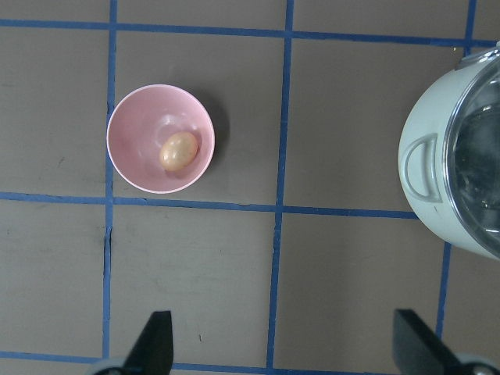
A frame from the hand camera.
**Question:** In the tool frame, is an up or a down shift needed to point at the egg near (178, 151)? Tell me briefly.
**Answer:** Go up.

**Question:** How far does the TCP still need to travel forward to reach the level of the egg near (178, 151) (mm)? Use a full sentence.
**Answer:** The remaining forward travel before the fingers are even with the egg near (178, 151) is 317 millimetres.

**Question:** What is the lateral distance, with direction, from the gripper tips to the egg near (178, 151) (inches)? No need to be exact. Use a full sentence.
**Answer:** The left/right displacement of the egg near (178, 151) relative to the tool tip is 4 inches left.

